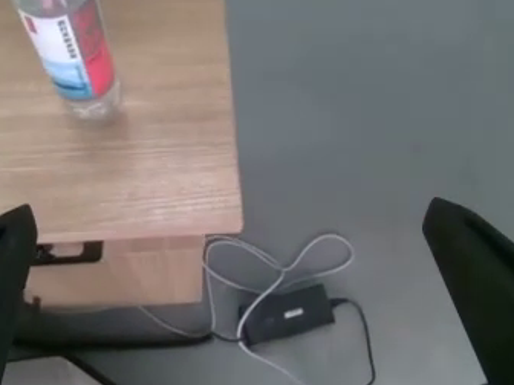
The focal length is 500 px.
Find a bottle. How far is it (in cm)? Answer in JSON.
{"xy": [55, 0], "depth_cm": 32.0}
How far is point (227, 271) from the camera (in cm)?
118.1
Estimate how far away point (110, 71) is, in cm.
42.5
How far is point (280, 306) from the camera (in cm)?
110.5
